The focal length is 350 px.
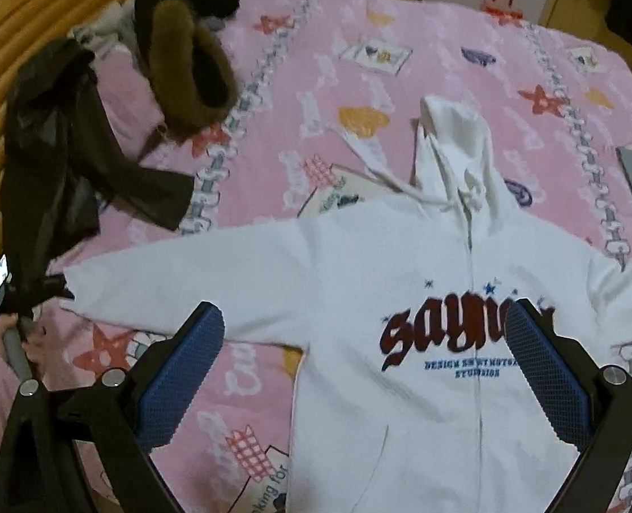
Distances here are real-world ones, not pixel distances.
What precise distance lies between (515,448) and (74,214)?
91.2 centimetres

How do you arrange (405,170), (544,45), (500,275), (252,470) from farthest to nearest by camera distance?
1. (544,45)
2. (405,170)
3. (500,275)
4. (252,470)

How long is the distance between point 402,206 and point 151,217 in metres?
0.49

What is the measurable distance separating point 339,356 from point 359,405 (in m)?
0.08

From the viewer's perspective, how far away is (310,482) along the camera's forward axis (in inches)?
16.97

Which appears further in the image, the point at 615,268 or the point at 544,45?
the point at 544,45

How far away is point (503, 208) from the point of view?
1.931 ft

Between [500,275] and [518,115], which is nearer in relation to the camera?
[500,275]

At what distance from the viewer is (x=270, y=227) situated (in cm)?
63.5

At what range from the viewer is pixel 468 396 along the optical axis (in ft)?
1.54

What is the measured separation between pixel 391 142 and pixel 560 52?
878 mm

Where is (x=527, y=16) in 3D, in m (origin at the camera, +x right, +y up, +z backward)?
(1.247, 1.424, -1.438)

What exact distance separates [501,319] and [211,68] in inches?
32.97

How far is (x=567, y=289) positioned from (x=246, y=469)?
2.030 feet

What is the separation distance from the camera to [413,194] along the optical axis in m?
0.62

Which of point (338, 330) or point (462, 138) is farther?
point (462, 138)

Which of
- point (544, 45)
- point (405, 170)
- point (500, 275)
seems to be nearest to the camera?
point (500, 275)

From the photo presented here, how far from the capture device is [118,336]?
0.54m

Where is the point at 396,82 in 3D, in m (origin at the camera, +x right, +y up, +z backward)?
(0.202, 0.449, -0.804)

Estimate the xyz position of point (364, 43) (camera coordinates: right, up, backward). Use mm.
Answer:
(128, 628, -891)

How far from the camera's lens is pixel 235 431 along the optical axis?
474 mm

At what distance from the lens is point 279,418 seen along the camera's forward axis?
0.48 meters

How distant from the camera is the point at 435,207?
2.002 feet
